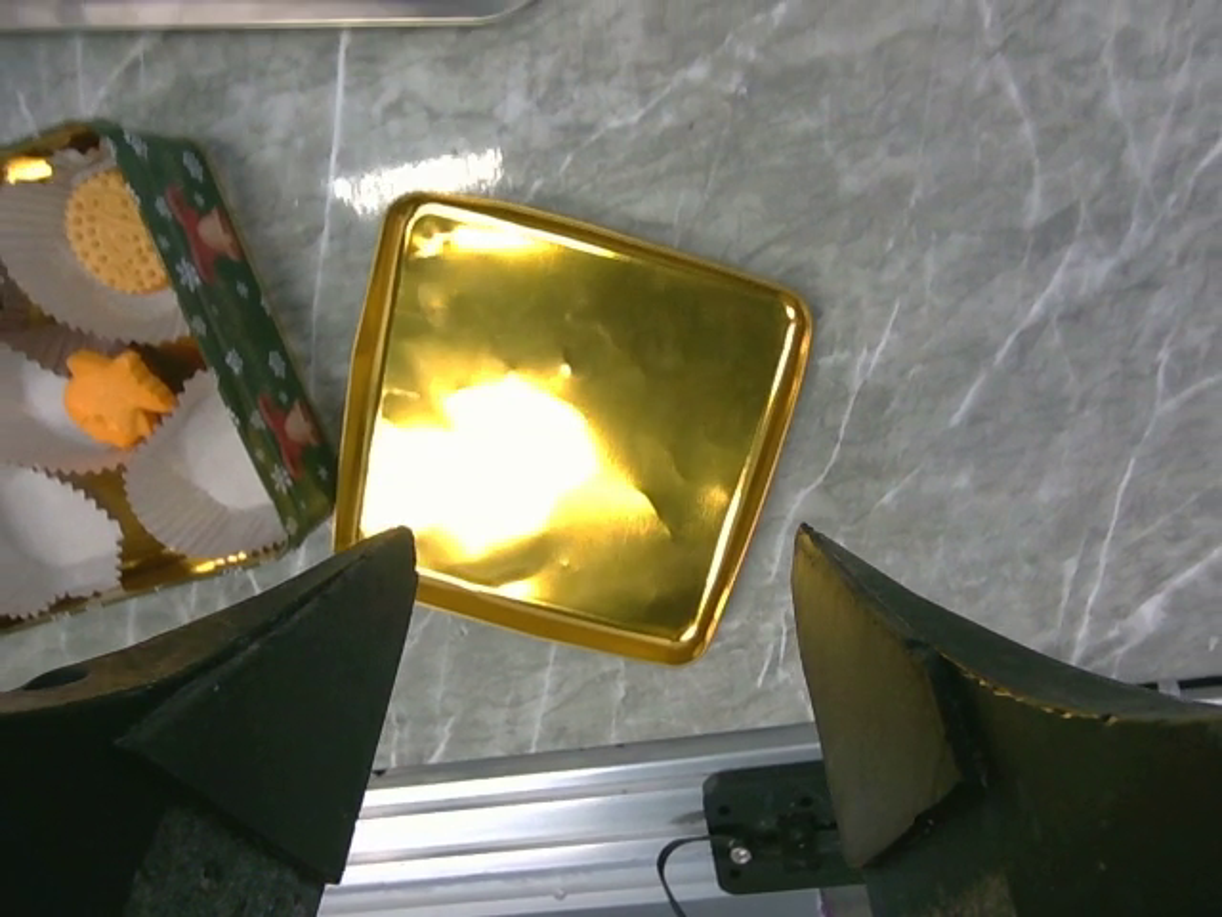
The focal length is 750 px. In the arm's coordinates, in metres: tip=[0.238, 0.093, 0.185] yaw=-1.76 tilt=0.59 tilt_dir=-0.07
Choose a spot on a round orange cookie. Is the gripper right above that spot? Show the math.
Round orange cookie: pixel (107, 237)
Going straight down, the gripper lands at: (649, 382)
Error right in the image ~ -0.215 m
Error up in the image ~ 0.061 m
Image right, in the arm's axes = (cos(yaw), sin(yaw)) = (cos(-1.76), sin(-1.76)) = (-0.188, -0.982)
Image up, in the arm's axes = (-sin(yaw), cos(yaw)) = (0.982, -0.188)
Move = error right * image right + error up * image up = -0.215 * (-0.188, -0.982) + 0.061 * (0.982, -0.188) = (0.100, 0.200) m
Target = tip + move = (0.238, 0.093) + (0.100, 0.200) = (0.338, 0.293) m
Length of the move = sqrt(0.100**2 + 0.200**2) = 0.224 m
Lined up (within 0.02 m)? 0.224 >= 0.02, so no
